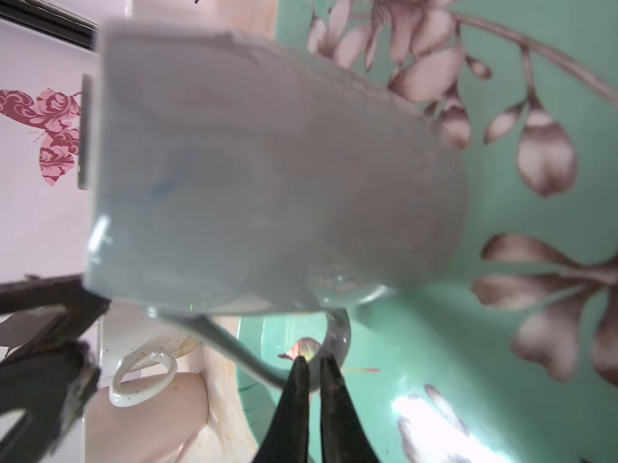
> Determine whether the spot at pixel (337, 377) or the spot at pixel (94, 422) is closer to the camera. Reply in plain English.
Between the spot at pixel (337, 377) and the spot at pixel (94, 422), the one that comes first in depth is the spot at pixel (337, 377).
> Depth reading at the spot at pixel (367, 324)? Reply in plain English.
The spot at pixel (367, 324) sits 5.0 inches from the camera.
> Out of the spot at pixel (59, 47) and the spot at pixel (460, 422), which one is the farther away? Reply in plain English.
Out of the spot at pixel (59, 47) and the spot at pixel (460, 422), the one further from the camera is the spot at pixel (59, 47).
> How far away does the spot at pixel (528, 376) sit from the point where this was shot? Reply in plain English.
The spot at pixel (528, 376) has a depth from the camera of 3.2 inches.
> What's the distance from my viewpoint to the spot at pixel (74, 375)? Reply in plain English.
The spot at pixel (74, 375) is at a depth of 3.4 inches.
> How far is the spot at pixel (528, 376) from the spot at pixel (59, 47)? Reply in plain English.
The spot at pixel (528, 376) and the spot at pixel (59, 47) are 31.1 inches apart.
